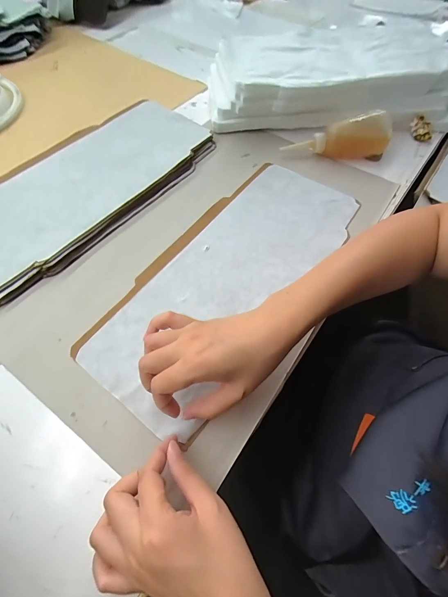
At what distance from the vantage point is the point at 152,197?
17.21 inches

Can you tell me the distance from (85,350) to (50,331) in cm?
5.2

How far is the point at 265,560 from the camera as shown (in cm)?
36.1

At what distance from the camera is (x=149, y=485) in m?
0.22

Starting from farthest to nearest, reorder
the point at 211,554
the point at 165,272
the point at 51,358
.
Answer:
1. the point at 165,272
2. the point at 51,358
3. the point at 211,554

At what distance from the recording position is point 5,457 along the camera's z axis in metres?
0.28

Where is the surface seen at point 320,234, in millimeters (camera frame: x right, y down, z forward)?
(138, -93, 420)

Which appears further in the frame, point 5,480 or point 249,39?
point 249,39

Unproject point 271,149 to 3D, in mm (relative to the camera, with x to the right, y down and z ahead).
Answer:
(82, -260, 510)

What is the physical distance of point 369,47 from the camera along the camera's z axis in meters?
0.55

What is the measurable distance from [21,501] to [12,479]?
0.02 m

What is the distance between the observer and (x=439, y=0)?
1.17 meters

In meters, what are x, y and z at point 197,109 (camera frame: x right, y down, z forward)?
(-0.052, -0.374, 0.580)

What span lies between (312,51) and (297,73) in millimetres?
82

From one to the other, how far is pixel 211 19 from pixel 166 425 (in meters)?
1.07

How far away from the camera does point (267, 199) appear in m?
0.45

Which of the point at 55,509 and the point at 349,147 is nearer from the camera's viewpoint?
the point at 55,509

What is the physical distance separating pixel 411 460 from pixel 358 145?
46.1 cm

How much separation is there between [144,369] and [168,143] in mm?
392

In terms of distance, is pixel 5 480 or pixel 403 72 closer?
pixel 5 480

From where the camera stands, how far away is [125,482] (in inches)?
9.48

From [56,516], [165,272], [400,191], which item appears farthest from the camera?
[400,191]

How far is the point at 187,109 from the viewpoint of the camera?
57.8cm
